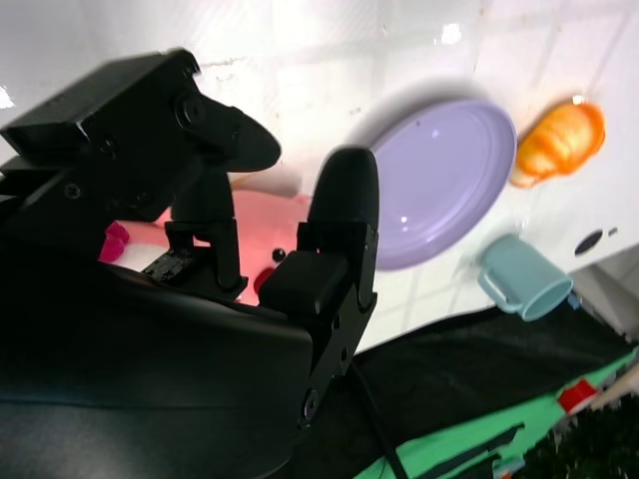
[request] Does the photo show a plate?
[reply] Yes.
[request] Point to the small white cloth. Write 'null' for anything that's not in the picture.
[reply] null
